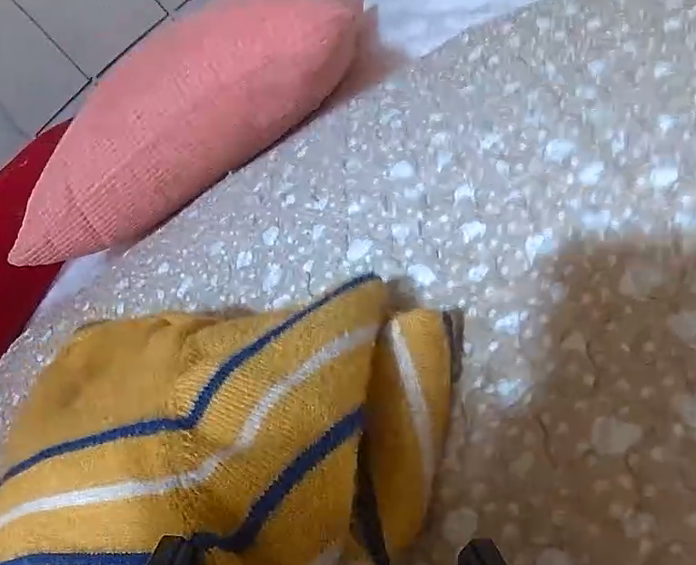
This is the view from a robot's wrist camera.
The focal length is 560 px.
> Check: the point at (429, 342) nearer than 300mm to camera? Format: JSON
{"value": true}
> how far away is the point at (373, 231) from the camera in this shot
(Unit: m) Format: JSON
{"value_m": 0.294}
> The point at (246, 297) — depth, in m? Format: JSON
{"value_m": 0.317}
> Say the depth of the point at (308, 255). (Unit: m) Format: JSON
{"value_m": 0.313}
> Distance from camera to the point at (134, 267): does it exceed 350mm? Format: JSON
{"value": true}
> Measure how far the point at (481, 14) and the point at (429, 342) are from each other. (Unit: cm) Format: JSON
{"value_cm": 45.5}
